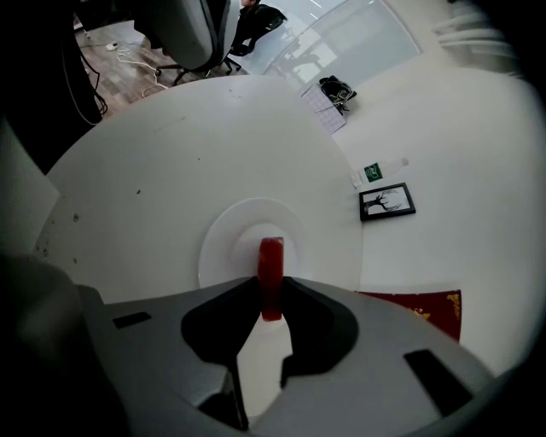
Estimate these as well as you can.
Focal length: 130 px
How far from the white plate near 220,239 is the point at 235,288 in inches?
Estimated: 2.0 inches.
How far off is the white plate near 220,239 from whoever took this picture in inches?
Looks like 4.4 inches.
The point at 380,238: more than 40 inches from the lens or not? Return a boolean.
False
In this picture, how far from the camera is the point at 364,208 in inches?
Approximately 18.1 inches.
Estimate how far from the lens the point at 235,288 is. (Unit: inches)
Somewhere near 3.0 inches.
